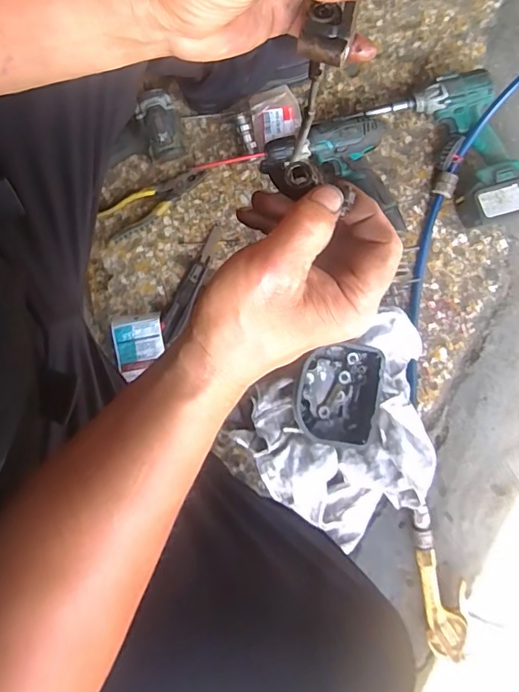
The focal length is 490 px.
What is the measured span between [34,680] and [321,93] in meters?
0.746

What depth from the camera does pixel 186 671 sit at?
0.396 meters

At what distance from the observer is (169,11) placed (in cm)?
17.8

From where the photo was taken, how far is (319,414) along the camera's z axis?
2.387 feet

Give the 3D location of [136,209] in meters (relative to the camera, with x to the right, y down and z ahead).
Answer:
(-0.199, -0.233, 0.746)

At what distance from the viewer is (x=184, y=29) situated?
190mm

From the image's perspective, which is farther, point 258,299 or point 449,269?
point 449,269

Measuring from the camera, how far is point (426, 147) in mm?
736

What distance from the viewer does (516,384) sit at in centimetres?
78.8

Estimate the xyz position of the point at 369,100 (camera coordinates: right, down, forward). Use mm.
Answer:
(187, -417, 728)

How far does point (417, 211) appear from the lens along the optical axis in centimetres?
74.9

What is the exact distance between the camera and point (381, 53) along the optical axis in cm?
72.0

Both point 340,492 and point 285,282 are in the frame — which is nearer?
point 285,282

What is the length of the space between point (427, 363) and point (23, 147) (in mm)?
625

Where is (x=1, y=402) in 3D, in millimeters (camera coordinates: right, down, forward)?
(-144, 21, 290)

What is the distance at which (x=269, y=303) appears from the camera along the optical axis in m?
0.237

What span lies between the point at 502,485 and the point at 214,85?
0.701 m

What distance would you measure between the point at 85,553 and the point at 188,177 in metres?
0.573

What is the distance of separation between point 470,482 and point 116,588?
0.626 meters

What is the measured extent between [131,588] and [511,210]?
0.654 metres
